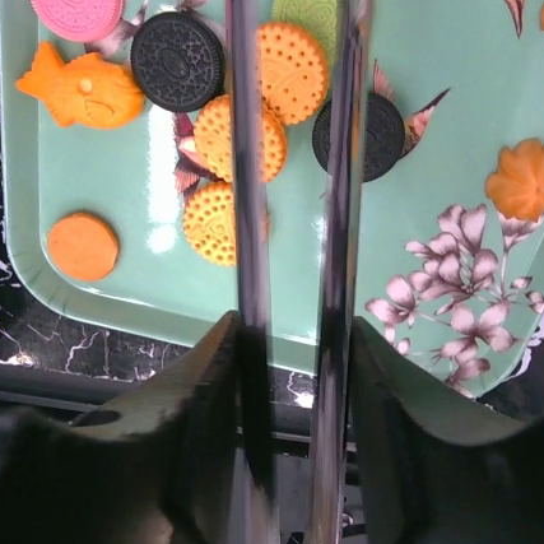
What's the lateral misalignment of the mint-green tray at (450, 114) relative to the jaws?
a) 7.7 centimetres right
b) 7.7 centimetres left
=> a) 7.7 centimetres right
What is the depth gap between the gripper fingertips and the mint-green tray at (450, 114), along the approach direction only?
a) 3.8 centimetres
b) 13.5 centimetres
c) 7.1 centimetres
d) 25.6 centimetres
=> b) 13.5 centimetres
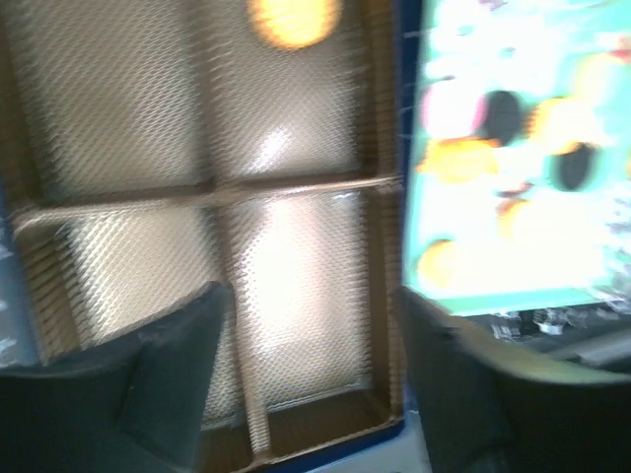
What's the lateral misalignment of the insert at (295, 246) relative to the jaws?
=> 1.4 centimetres left.
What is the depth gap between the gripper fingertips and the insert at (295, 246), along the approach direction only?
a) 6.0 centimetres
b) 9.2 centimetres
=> b) 9.2 centimetres
